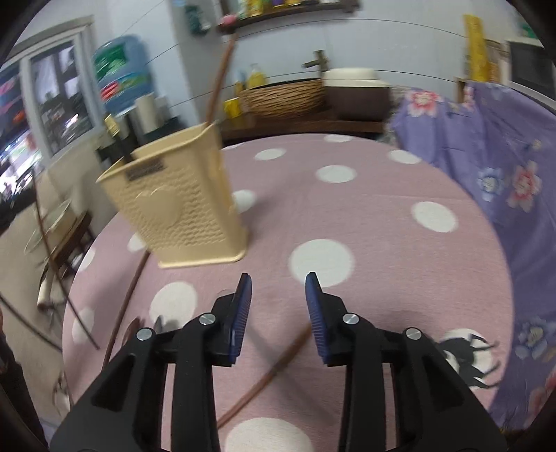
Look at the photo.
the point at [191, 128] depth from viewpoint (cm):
21
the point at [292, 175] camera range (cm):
40
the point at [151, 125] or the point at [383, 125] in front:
point at [383, 125]
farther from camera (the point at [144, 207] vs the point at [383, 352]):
point at [144, 207]
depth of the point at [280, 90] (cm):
67
